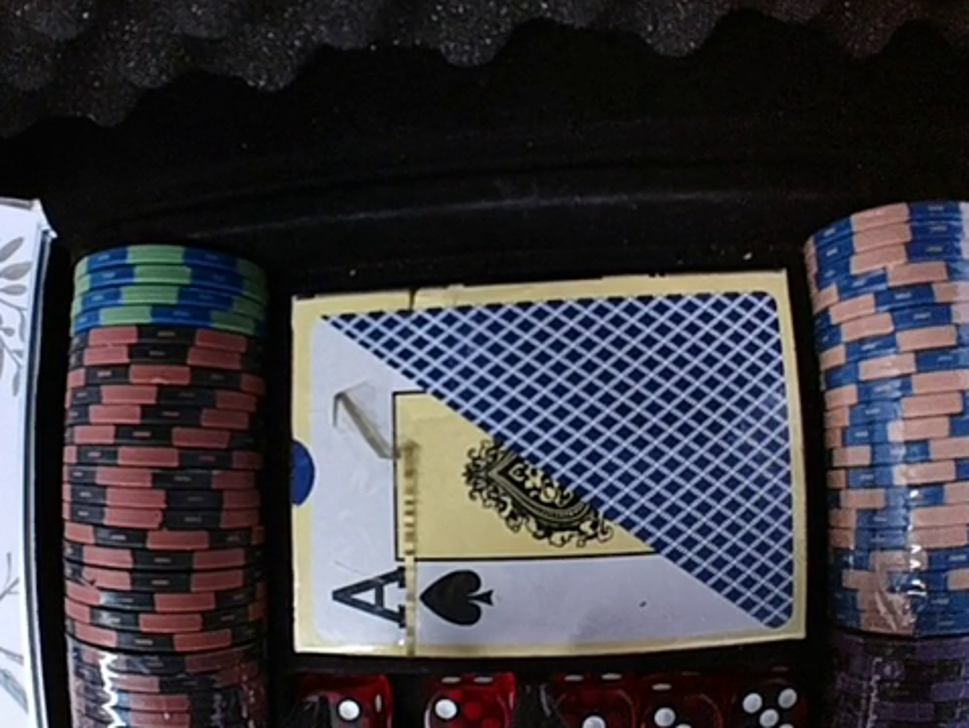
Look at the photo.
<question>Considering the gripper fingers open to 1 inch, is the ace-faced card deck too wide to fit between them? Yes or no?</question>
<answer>yes</answer>
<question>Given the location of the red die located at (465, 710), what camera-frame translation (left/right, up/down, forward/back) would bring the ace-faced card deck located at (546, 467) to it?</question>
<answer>left by 0.5 inches, down by 1.8 inches, forward by 0.1 inches</answer>
